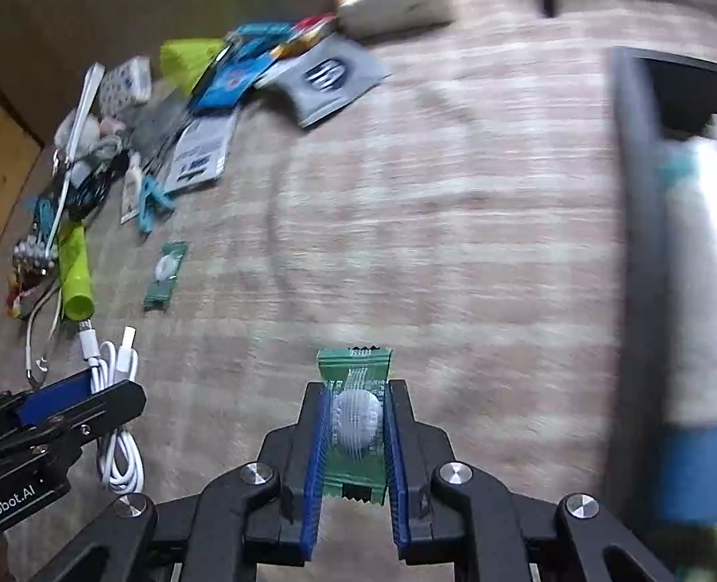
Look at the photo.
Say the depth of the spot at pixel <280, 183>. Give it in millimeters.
251mm
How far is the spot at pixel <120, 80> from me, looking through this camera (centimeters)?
36.1cm
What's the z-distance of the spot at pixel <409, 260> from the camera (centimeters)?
20.0cm
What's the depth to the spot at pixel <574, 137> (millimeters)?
190mm
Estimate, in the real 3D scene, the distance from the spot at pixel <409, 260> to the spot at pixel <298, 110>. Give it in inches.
5.5in
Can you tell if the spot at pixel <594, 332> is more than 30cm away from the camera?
no
